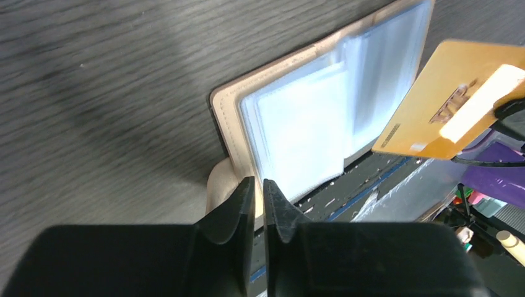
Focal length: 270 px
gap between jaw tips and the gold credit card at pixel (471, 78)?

around 11.5 cm

